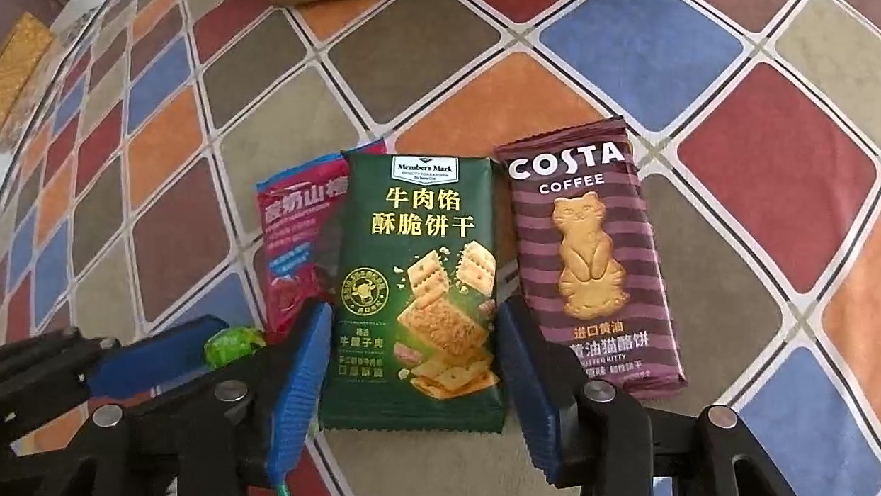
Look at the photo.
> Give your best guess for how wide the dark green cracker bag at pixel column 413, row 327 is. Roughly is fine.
Approximately 4 cm
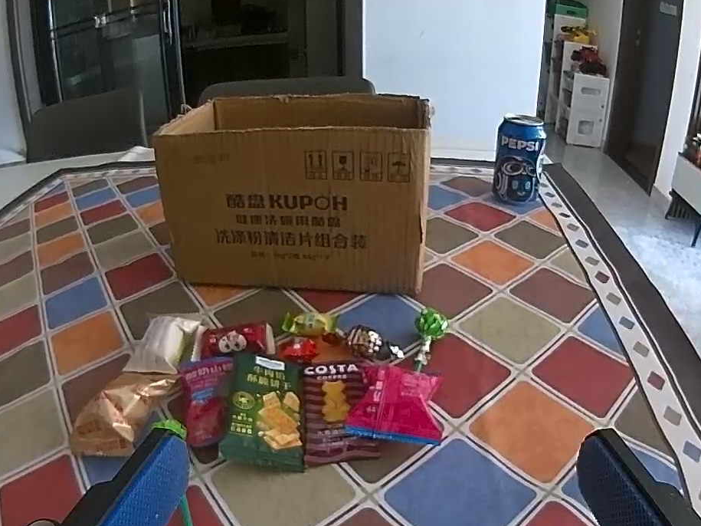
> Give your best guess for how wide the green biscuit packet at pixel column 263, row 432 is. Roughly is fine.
Approximately 5 cm
